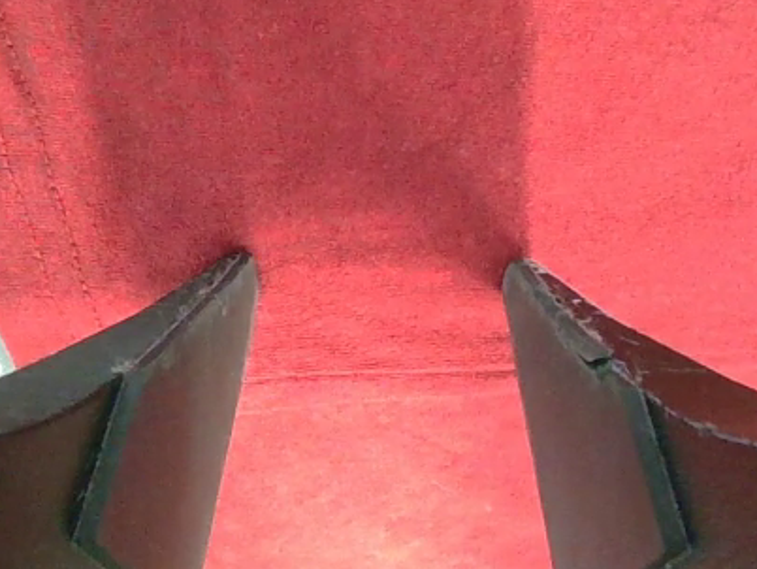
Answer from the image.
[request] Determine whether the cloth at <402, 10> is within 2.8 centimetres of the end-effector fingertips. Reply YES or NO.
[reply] NO
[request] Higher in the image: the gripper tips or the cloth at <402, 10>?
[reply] the cloth at <402, 10>
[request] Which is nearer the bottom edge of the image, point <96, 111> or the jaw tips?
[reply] the jaw tips
